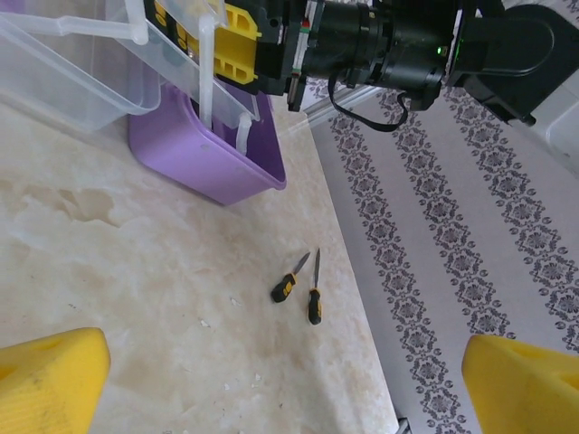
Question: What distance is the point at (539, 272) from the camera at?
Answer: 63.4 cm

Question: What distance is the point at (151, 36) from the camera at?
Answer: 20.6 cm

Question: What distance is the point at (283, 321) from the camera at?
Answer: 41.3 cm

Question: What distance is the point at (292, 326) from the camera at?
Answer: 42.6 cm

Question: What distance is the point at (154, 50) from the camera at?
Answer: 21.6 cm

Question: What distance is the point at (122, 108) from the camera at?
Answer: 22.9 cm

